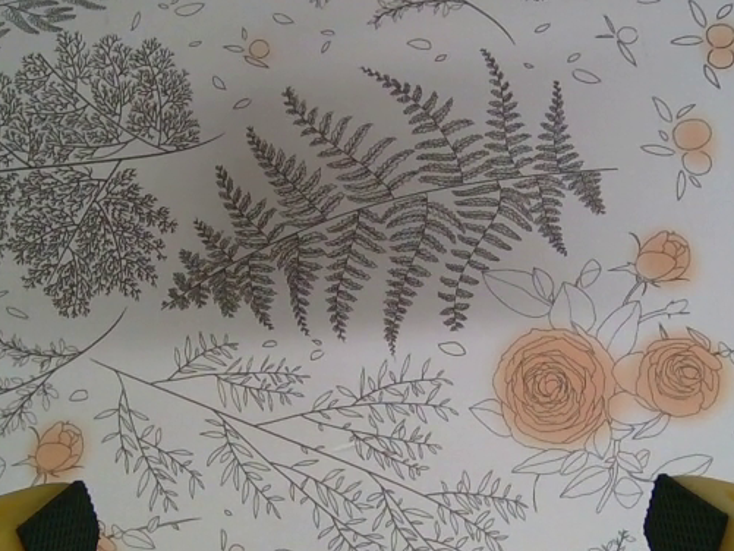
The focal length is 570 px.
Question: Can you tell how far the spot at pixel (109, 75) is from the camera? Measure in millimetres. Roughly is fine.
Answer: 216 millimetres

Question: depth from camera for the spot at pixel (65, 371)
Measure in millimetres. Roughly is fine.
Answer: 203 millimetres

Question: distance from camera to the spot at pixel (239, 510)? Measure in millimetres. Roughly is fine.
Answer: 192 millimetres

Question: From this vantage point, how far off is the spot at pixel (369, 402)? Measure in millimetres. Roughly is fine.
Answer: 194 millimetres

Question: depth from camera for the spot at pixel (368, 507)
Measure in millimetres. Roughly is fine.
Answer: 190 millimetres

Question: Could you check if the spot at pixel (717, 131) is closer to the camera than 90 millimetres? (Y/N)
Answer: N

Question: How far from the spot at pixel (717, 131) is the spot at pixel (427, 260)? Measure in millimetres. Roughly is fine.
Answer: 109 millimetres

